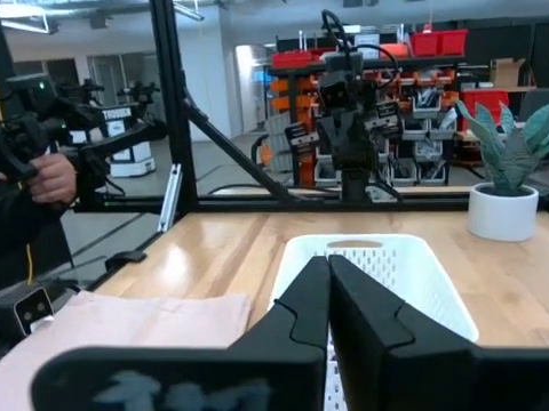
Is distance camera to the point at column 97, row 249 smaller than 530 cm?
Yes
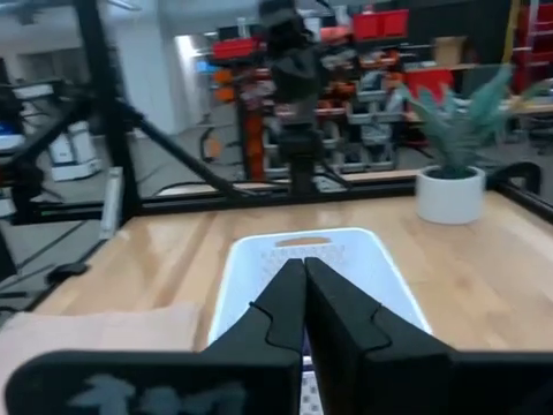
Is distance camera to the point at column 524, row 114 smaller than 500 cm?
Yes
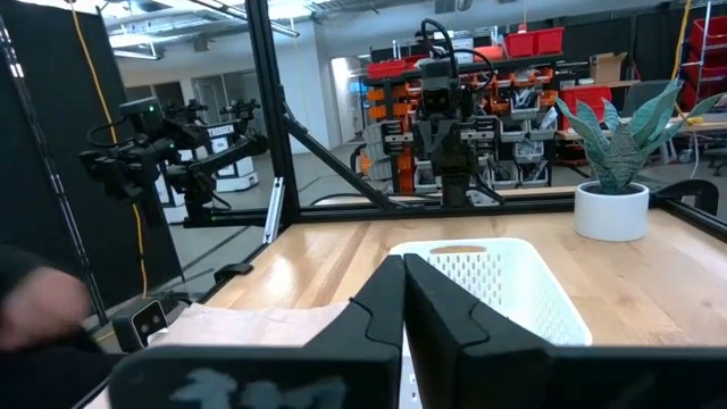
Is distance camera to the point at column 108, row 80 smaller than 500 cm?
Yes
